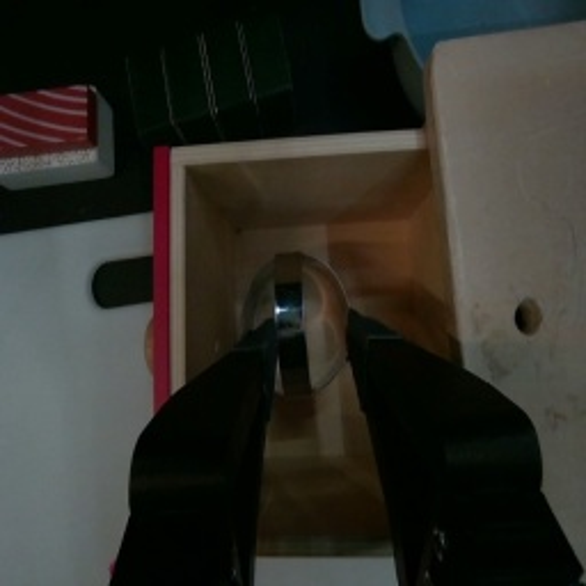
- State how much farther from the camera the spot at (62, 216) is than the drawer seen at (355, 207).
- approx. 0.041 m
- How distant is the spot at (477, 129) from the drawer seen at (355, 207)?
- approx. 0.078 m
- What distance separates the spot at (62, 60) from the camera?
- approx. 0.245 m
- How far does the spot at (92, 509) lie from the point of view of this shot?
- approx. 0.214 m
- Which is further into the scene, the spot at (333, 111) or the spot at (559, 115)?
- the spot at (333, 111)
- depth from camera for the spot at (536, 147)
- approx. 0.118 m
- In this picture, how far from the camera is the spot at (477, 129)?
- approx. 0.120 m
